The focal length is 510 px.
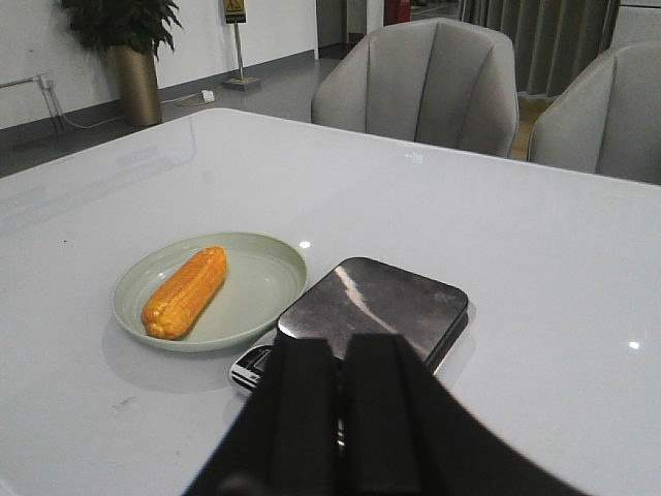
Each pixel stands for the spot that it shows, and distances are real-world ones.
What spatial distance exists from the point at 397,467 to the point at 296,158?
844 mm

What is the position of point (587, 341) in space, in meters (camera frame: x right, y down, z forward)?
(0.237, 0.096, 0.469)

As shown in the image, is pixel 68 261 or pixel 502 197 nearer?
pixel 68 261

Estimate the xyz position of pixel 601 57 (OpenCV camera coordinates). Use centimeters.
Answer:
(54.5, -35.5, 102.0)

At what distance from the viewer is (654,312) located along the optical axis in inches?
19.77

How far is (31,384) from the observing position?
0.443 metres

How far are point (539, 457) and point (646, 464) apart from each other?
72 millimetres

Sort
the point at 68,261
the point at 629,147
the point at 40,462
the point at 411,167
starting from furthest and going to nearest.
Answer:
the point at 629,147 → the point at 411,167 → the point at 68,261 → the point at 40,462

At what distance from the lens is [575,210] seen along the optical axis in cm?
69.5

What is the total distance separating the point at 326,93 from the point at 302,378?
118.1cm

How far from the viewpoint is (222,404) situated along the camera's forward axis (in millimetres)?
417

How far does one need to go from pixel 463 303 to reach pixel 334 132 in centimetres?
62.4

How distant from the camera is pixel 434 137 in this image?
1.209 m

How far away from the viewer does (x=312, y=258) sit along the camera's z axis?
0.606 meters

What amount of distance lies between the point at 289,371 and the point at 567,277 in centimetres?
53.5

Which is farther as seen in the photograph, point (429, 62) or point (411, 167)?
point (429, 62)

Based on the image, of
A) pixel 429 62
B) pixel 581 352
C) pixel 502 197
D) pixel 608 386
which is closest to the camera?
pixel 608 386

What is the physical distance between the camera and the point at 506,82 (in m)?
1.055

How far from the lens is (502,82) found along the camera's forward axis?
41.59 inches

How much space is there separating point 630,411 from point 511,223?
0.310m

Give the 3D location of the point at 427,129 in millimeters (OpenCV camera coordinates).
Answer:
(239, -255, 1222)

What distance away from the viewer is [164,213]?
72.8 cm

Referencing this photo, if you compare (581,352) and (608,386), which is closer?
(608,386)
